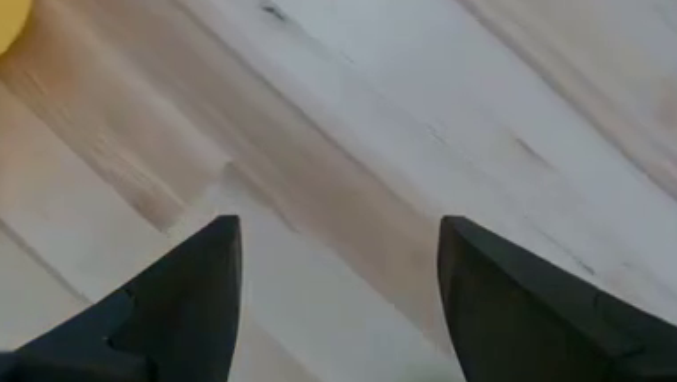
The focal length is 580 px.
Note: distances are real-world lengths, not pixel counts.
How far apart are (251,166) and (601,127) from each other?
146 millimetres

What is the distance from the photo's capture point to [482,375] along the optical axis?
0.091 m

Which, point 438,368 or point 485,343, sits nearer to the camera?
point 485,343

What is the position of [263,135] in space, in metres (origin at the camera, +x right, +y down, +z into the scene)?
(-0.032, -0.024, 0.242)

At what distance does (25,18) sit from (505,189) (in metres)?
0.218

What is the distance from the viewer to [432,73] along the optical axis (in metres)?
0.242

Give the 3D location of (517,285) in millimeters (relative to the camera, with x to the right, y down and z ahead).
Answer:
(23, 12, 80)

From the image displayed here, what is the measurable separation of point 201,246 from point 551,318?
0.050 m

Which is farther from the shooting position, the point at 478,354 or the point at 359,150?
the point at 359,150

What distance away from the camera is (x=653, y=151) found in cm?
24.8

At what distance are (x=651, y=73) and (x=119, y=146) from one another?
8.86 inches

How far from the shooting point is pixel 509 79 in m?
0.244

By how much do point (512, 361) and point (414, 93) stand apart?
173 millimetres

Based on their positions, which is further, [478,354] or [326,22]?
[326,22]

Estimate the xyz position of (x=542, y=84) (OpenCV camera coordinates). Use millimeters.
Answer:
(84, -45, 244)

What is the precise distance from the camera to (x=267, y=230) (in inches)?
9.62

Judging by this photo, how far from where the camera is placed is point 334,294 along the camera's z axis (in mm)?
247

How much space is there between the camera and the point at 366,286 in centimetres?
24.7

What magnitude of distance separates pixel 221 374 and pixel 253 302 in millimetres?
159

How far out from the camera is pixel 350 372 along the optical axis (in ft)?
0.819

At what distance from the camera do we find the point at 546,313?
73 mm
